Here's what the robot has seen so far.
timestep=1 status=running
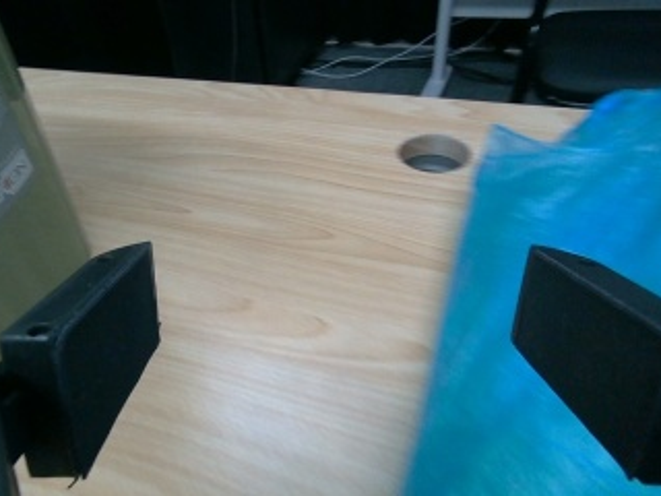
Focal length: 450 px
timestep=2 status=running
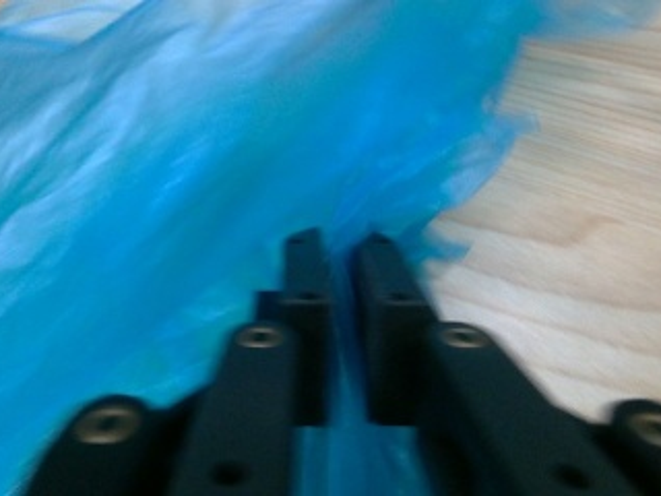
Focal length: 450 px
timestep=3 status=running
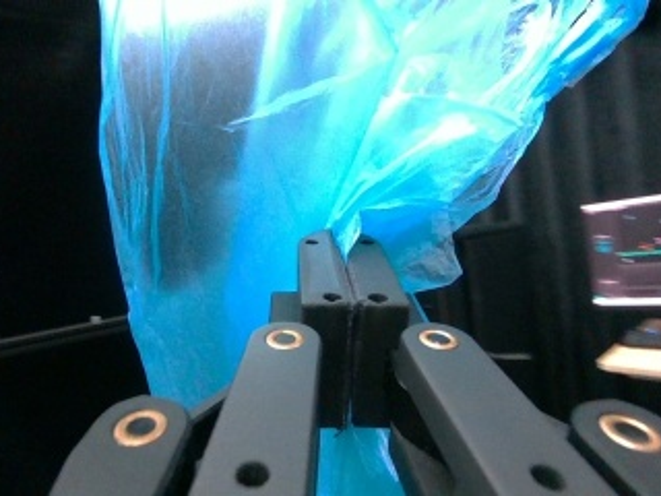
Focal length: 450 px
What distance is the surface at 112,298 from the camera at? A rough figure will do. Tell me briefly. Depth: 118 centimetres.
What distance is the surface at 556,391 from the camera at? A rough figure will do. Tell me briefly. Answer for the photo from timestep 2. The camera is 11 centimetres from the surface at 556,391.
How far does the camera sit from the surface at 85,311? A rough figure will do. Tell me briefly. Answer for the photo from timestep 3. About 112 centimetres from the camera.
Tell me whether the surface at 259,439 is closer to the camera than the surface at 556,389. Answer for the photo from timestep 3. Yes.
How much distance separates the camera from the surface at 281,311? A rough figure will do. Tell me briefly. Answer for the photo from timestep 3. 9 centimetres.
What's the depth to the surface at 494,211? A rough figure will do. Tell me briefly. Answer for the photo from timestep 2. I'd say 13 centimetres.
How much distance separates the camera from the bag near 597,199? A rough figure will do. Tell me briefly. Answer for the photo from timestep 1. The camera is 26 centimetres from the bag near 597,199.
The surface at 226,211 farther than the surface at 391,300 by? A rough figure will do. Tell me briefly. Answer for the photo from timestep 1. Estimated 6 centimetres.
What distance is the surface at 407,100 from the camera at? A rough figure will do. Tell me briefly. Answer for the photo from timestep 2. It's roughly 12 centimetres from the lens.
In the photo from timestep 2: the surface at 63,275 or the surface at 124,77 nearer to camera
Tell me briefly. It's the surface at 63,275.
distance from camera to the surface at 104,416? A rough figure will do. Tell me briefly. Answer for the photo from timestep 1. Around 7 centimetres.
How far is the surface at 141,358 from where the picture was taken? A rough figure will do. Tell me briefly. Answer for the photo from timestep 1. Roughly 8 centimetres from the viewpoint.
